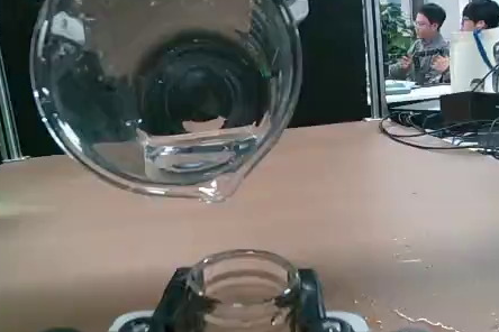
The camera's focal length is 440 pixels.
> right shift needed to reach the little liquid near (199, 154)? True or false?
false
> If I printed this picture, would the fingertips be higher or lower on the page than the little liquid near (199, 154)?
lower
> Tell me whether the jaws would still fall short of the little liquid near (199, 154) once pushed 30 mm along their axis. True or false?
true
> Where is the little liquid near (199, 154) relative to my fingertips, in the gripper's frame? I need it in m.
0.025 to the left, 0.042 up and 0.052 forward
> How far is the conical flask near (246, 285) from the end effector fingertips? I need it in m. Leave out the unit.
0.002
